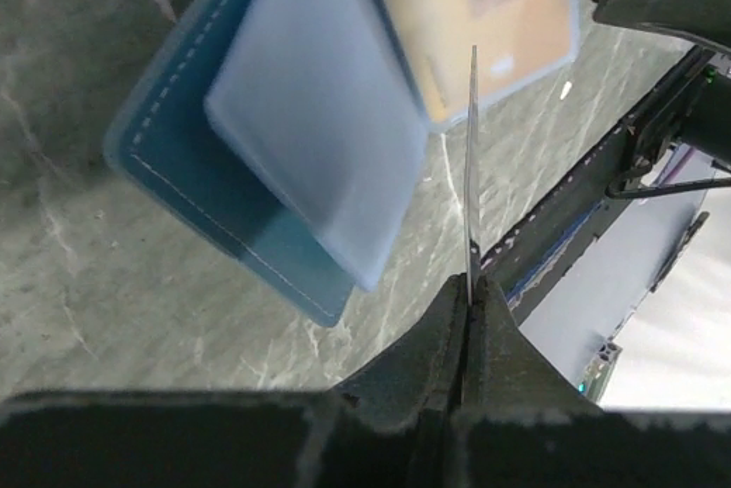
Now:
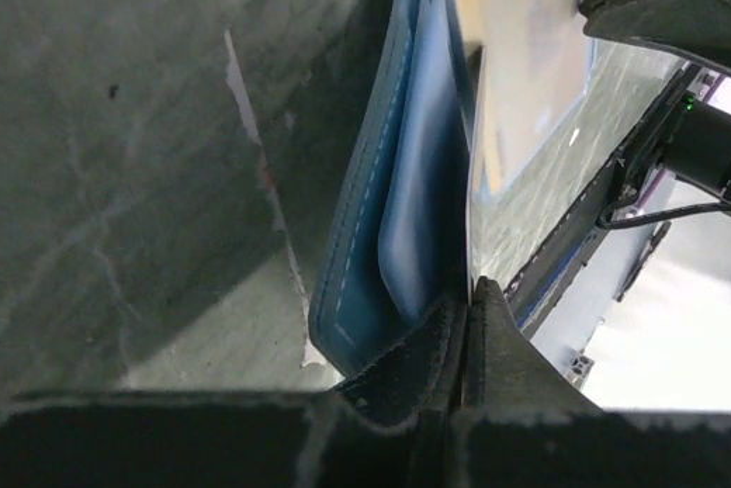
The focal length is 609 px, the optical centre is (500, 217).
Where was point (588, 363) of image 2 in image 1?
[616, 350]
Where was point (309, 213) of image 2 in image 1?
hidden
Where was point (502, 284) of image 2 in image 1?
[493, 237]
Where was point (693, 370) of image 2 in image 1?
[729, 366]
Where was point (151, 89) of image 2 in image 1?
out of view
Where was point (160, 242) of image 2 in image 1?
[74, 101]
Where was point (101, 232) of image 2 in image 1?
[8, 77]
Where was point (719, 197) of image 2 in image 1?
out of view
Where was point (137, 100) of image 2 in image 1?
out of view
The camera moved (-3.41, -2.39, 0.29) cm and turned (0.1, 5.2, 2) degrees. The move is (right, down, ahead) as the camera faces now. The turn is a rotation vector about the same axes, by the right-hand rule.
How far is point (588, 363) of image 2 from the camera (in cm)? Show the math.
Same point in image 1: (616, 350)
Lens distortion: small
Without the rotation = (616, 350) rotated by (-0.1, -5.2, -2) degrees = (564, 346)
Shift in x = 564 − 588 = -24 px
Pixels from centre = 564 − 500 = 64 px
Depth = (focal length × move right − pixels from centre × move ahead) ÷ shift = (609 × (-3.41) − 64 × 0.29) ÷ (-24) = (-2076.69 − 18.56) ÷ (-24) = -2095.25 ÷ (-24) = 87.3 cm
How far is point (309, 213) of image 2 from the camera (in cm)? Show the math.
Same point in image 1: hidden, so can't triangulate
Depth ≈ 14.1 cm
